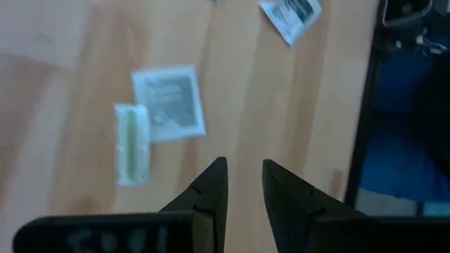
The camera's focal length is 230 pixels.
how far do I still have to push forward to be even with the grey-centred packet at (x=170, y=104) Answer: ~8.2 cm
How far do I need to slide sideways to line up with the grey-centred packet at (x=170, y=104)? Answer: 5.6 cm left
